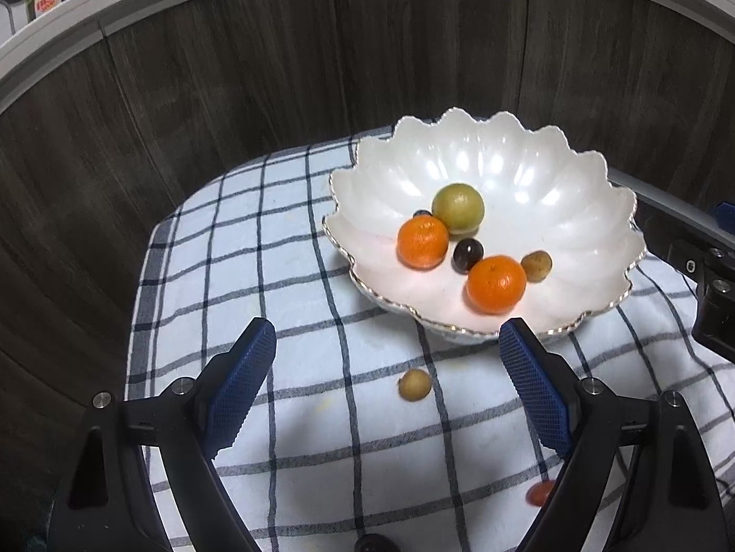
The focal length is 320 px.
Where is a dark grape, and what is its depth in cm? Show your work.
Position in the image: (467, 254)
Edges: (452, 267), (478, 241)
Apparent span = sqrt((478 - 452)^2 + (267 - 241)^2) = 37 px
Real span ≈ 3.2 cm
Depth = focal length * real span / apparent span = 320 * 3.2 / 37 = 27.7 cm
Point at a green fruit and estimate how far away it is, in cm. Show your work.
Position in the image: (456, 206)
Edges: (443, 187), (476, 230)
Apparent span = sqrt((476 - 443)^2 + (230 - 187)^2) = 54 px
Real span ≈ 5.0 cm
Depth = focal length * real span / apparent span = 320 * 5.0 / 54 = 29.6 cm
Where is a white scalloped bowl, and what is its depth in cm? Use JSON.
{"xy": [571, 173], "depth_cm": 30.3}
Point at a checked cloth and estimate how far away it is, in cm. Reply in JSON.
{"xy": [267, 246], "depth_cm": 31.7}
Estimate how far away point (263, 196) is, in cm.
37.7
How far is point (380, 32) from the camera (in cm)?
52.8
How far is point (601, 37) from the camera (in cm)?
32.4
